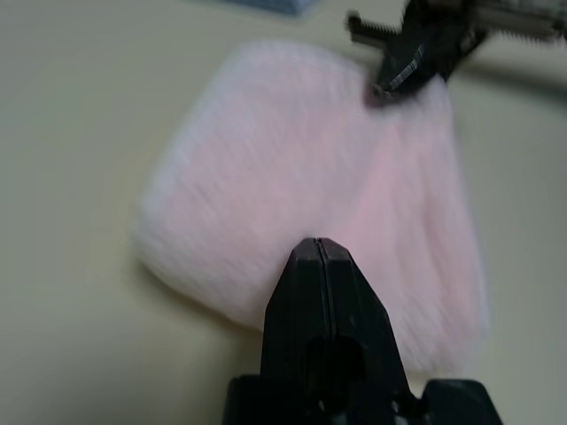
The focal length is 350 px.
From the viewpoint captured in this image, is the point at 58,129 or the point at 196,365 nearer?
the point at 196,365

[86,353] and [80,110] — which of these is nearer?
[86,353]

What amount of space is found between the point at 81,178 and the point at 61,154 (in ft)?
0.08

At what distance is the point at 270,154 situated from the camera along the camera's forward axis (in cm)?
15.1

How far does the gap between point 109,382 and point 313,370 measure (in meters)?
0.09

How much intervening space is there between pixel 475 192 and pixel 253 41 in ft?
0.74

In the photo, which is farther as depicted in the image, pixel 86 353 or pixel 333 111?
pixel 333 111

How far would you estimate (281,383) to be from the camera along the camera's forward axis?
0.06 metres

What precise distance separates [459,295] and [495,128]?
17.7cm

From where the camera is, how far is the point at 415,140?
0.583ft

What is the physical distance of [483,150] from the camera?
23.5 centimetres

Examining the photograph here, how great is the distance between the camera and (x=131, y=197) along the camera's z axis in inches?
7.11

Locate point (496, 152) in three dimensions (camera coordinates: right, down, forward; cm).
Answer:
(14.5, -4.4, 23.5)

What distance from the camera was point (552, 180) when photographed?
223 mm

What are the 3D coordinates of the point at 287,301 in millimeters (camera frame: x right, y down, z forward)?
(1, 21, 85)

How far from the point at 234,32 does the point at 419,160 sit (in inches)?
9.10

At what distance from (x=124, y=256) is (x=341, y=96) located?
0.442 feet

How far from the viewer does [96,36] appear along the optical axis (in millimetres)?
288

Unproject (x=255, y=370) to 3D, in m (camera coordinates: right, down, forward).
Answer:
(-0.011, 0.059, 0.132)

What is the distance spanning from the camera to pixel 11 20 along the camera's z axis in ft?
0.96

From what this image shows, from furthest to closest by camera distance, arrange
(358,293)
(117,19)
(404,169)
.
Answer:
(117,19), (404,169), (358,293)

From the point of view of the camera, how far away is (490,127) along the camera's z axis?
254mm

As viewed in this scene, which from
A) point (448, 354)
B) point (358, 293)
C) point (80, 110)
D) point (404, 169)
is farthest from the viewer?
point (80, 110)
